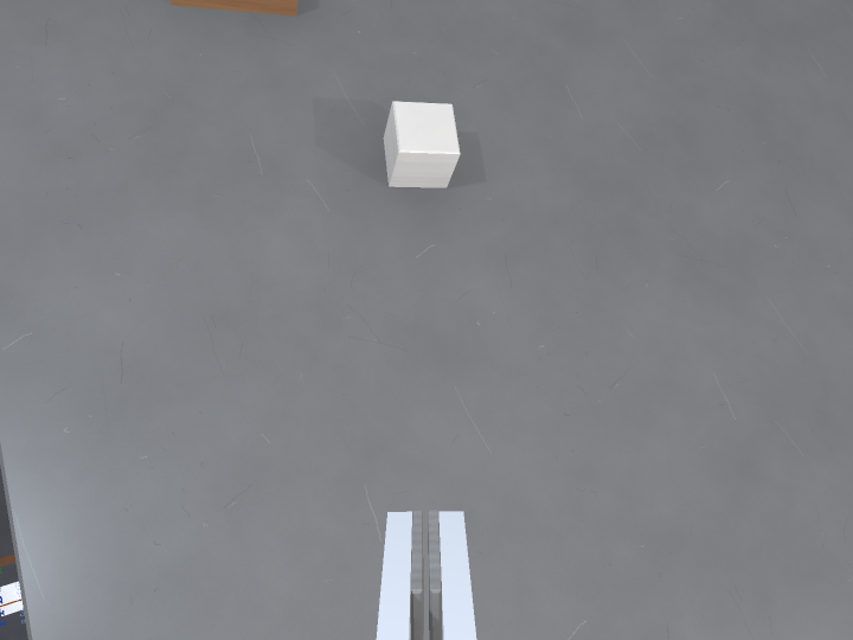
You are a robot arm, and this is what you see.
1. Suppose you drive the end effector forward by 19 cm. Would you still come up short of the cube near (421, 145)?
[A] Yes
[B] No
[A]
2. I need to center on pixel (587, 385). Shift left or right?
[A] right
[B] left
[A]
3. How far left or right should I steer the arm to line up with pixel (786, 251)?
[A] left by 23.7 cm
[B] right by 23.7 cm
[B]
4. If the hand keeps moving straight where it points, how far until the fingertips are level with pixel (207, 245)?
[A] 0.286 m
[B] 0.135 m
[A]
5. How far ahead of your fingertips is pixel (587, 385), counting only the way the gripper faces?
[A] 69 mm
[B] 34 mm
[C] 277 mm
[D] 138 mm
[C]
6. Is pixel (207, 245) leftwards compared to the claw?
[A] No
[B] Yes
[B]
